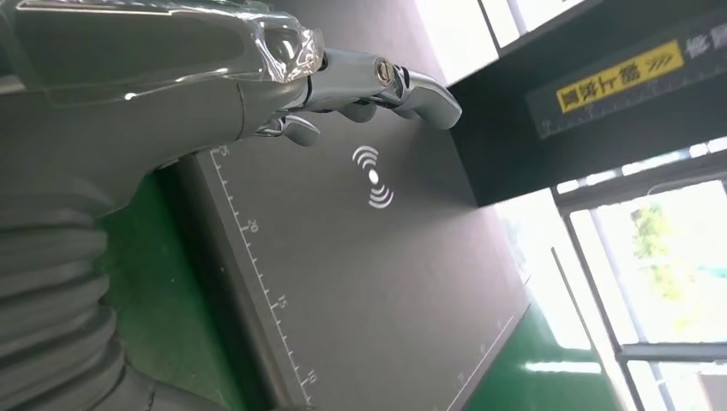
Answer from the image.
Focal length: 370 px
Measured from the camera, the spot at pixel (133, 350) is 18.2 centimeters away.
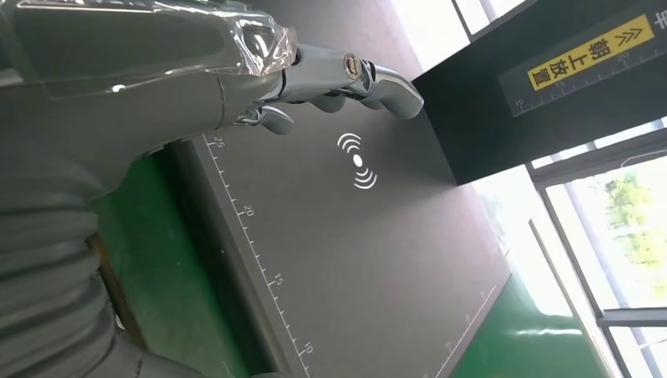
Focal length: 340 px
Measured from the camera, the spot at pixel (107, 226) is 18.7 centimeters away.
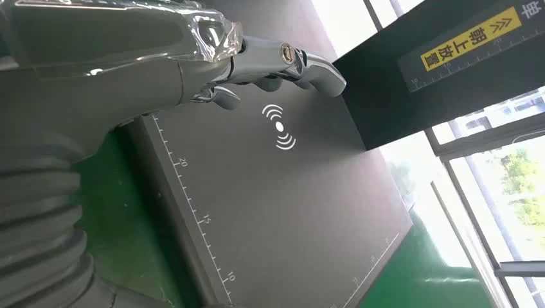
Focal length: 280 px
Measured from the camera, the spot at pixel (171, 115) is 21.5 centimeters away.
